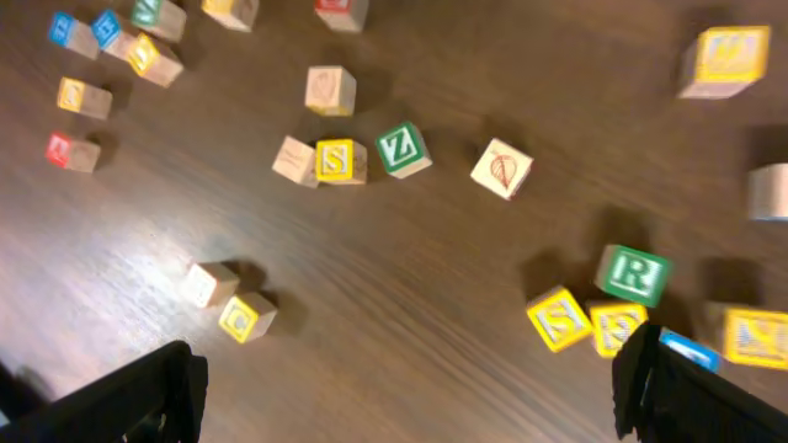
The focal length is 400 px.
Question: If a robot that mixes up left and right were told to grab the one on the left in this view, which of the yellow cube at (756, 327) or the yellow block at (562, 324) would it grab?
a) the yellow block b) the yellow cube
Answer: b)

Question: Starting above the yellow cube at (756, 327), does the gripper need to move left in the image to reach the yellow block at (562, 324)?
a) no b) yes
Answer: b)

